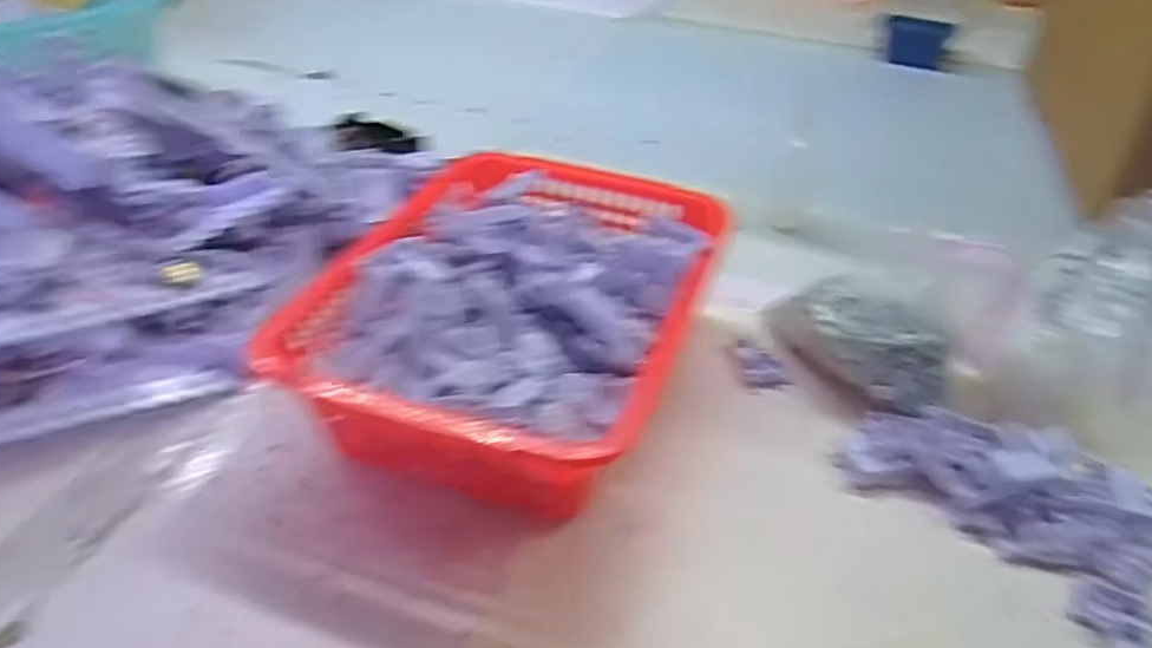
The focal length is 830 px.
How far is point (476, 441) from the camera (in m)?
0.523
